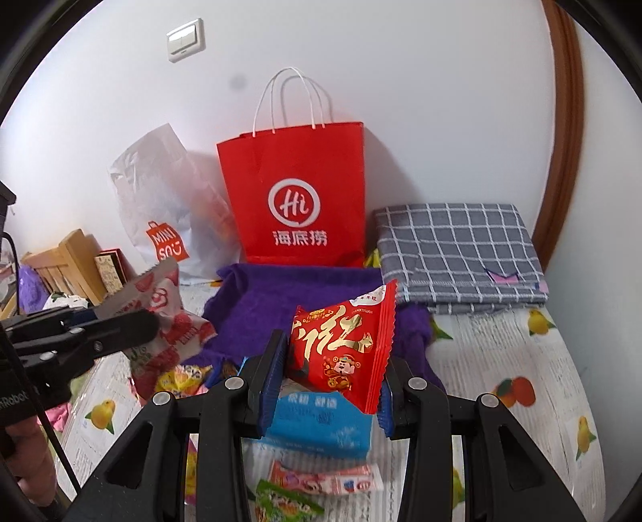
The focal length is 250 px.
### farther from camera: the point at x=237, y=271 or the point at x=208, y=394?
point at x=237, y=271

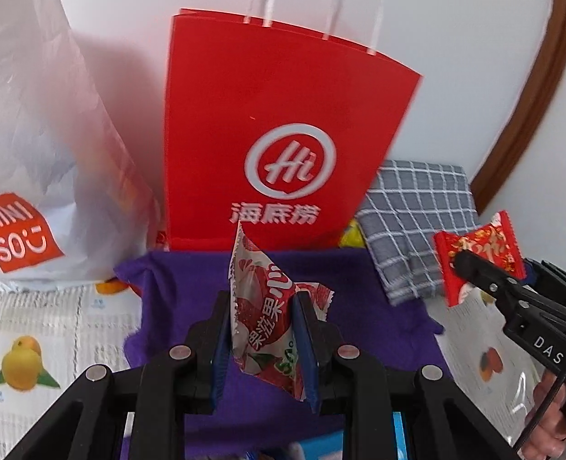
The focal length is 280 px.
### farther from camera: the point at x=115, y=213 or the point at x=278, y=365?
point at x=115, y=213

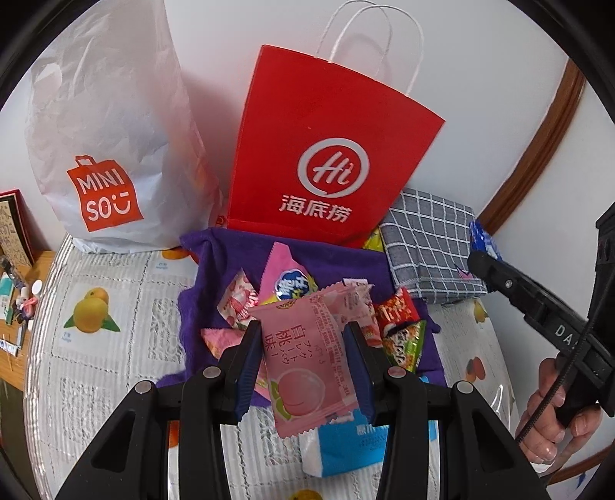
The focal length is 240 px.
### farther from camera: the point at x=235, y=440 or the point at x=183, y=231?
point at x=183, y=231

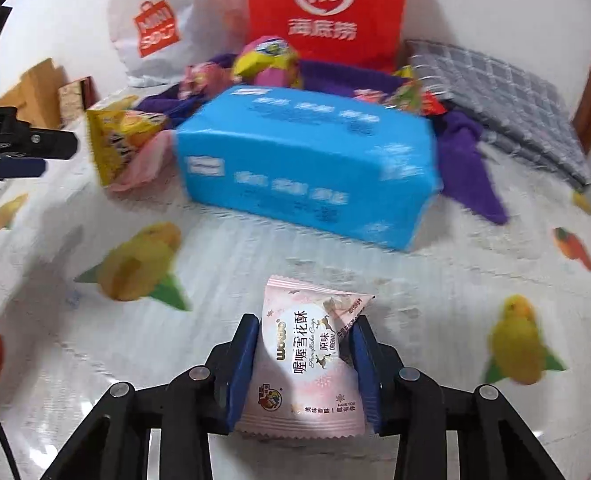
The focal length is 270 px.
### farther from camera: the point at x=337, y=477 or the point at x=312, y=113?
point at x=312, y=113

